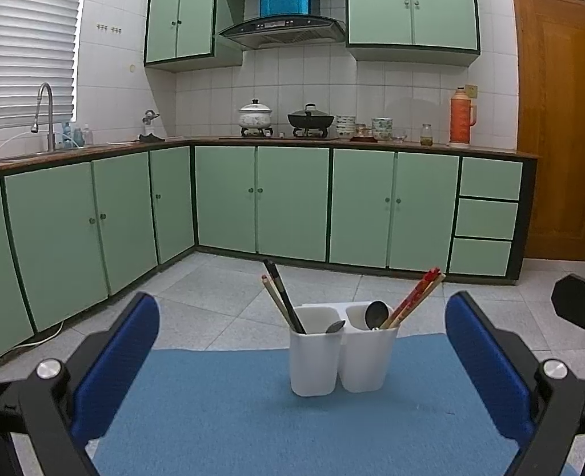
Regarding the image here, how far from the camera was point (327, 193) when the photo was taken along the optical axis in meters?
2.014

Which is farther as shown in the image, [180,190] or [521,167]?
[180,190]

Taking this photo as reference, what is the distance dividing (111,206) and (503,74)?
8.417 ft

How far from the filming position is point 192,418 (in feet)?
1.403

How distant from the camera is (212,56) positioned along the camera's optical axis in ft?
6.963

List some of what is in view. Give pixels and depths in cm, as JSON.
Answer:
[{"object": "dark ladle", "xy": [376, 313], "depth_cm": 49.8}, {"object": "blue mat", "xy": [243, 452], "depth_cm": 37.9}, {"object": "grey spoon", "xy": [335, 326], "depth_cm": 44.0}, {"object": "white two-cup holder", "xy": [342, 357], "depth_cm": 46.9}]

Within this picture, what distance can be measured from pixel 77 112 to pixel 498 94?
278.9cm

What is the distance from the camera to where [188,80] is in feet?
8.720

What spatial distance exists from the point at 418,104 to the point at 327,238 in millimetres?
1117

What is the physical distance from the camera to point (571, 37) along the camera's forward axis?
1.621 meters

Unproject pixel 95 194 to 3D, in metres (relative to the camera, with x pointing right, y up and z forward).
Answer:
(-0.929, 0.181, 1.466)

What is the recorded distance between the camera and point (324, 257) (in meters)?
2.144

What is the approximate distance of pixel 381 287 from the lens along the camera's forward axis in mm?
1931

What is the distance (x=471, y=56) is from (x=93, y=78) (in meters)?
2.369

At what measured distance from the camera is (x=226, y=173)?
2.189 m

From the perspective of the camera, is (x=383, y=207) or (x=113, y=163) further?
(x=383, y=207)

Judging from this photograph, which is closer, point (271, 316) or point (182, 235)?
point (271, 316)

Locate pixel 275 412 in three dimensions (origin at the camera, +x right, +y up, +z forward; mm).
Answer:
(-25, -245, 449)
